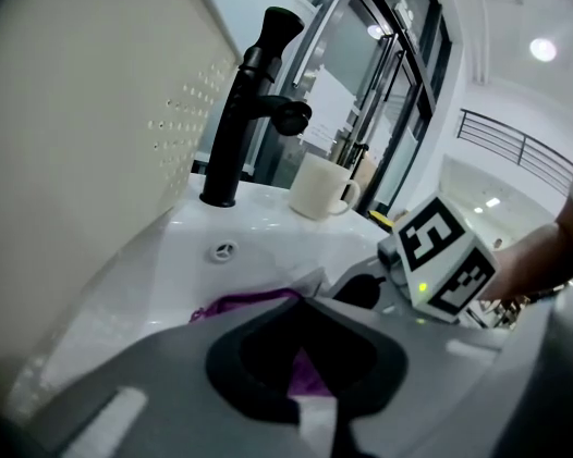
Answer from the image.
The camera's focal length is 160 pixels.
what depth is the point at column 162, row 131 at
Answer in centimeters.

Depth: 7.1 centimeters.

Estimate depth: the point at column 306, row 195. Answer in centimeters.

24.4 centimeters or so.

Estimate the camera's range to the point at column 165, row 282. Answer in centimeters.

About 14.5 centimeters.

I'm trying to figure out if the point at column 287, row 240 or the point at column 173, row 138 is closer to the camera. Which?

The point at column 173, row 138 is in front.

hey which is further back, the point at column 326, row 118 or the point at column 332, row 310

The point at column 326, row 118, I'd say.

